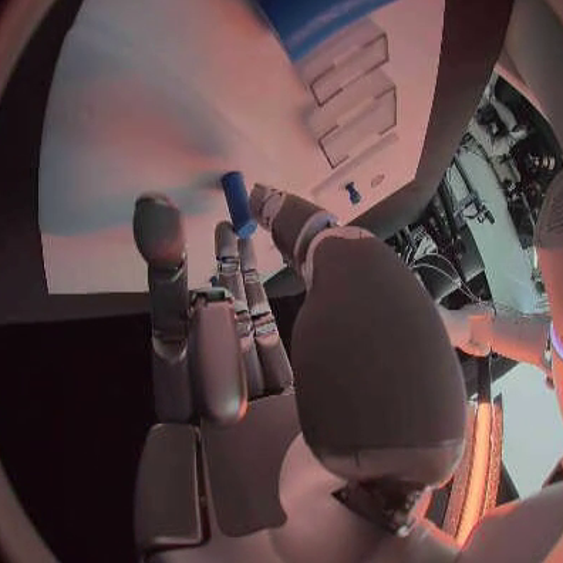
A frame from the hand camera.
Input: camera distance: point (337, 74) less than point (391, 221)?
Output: yes
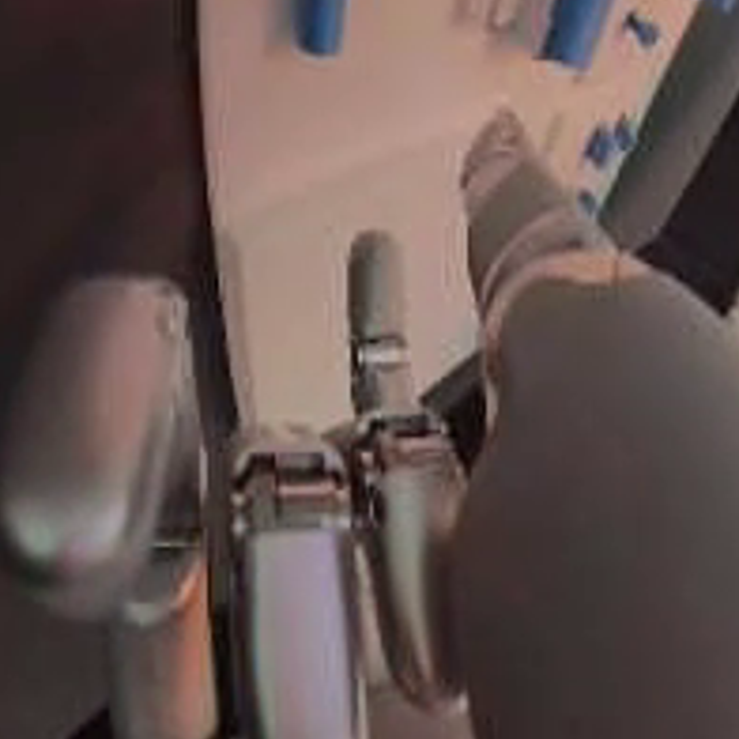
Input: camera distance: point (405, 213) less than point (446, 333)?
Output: yes
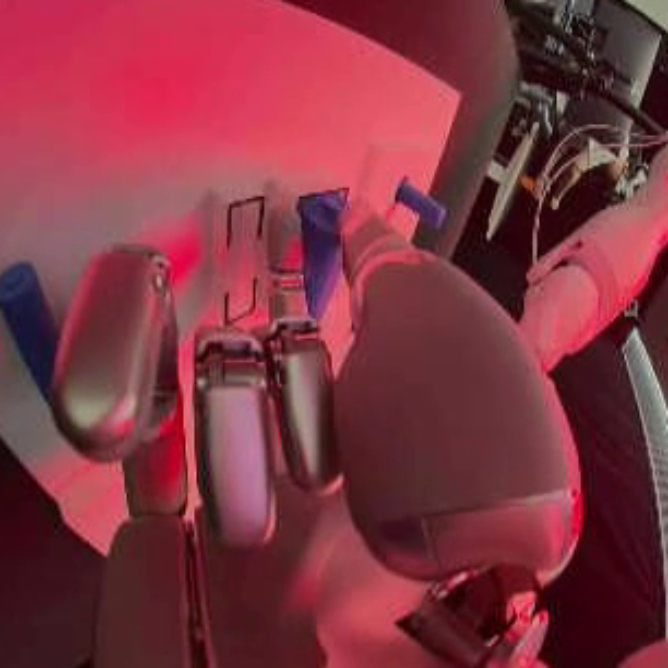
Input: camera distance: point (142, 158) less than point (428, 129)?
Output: yes
